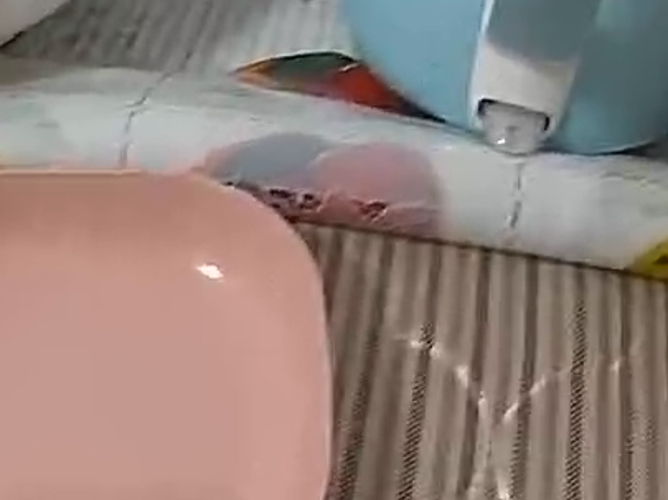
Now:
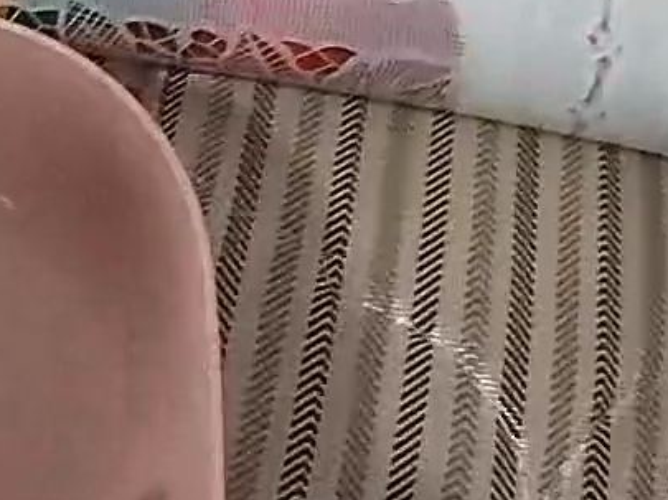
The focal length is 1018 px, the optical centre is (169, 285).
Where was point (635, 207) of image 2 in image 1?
[546, 289]
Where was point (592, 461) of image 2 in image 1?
[521, 411]
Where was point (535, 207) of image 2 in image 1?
[488, 290]
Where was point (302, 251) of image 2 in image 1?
[361, 309]
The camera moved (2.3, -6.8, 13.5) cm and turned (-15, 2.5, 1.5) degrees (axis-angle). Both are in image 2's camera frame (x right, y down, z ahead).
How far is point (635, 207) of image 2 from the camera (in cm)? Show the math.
Same point in image 1: (546, 289)
Lens distortion: too large to triangulate
Depth ≈ 16.6 cm
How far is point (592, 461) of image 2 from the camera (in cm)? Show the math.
Same point in image 1: (521, 411)
Lens distortion: too large to triangulate
Depth ≈ 14.8 cm
